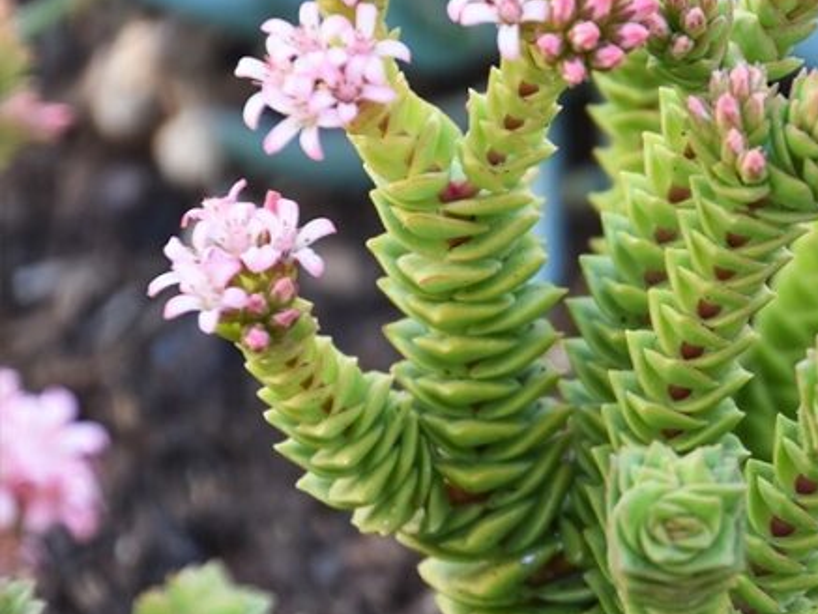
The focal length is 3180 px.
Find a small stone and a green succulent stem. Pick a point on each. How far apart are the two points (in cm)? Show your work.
Small stone: at (126, 83), depth: about 65.9 cm
Green succulent stem: at (487, 373), depth: about 46.2 cm
Gap in the image plane: about 10.3 cm
Depth gap = 65.9 - 46.2 = 19.7 cm
Straight-line distance = sqrt(gap in the image plane^2 + depth gap^2) = sqrt(10.3^2 + 19.7^2) = 22.2 cm
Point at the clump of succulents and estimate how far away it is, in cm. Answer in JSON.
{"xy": [676, 334], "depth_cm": 44.6}
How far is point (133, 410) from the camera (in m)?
0.615
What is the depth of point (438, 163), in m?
0.445
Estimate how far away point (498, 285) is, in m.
0.452
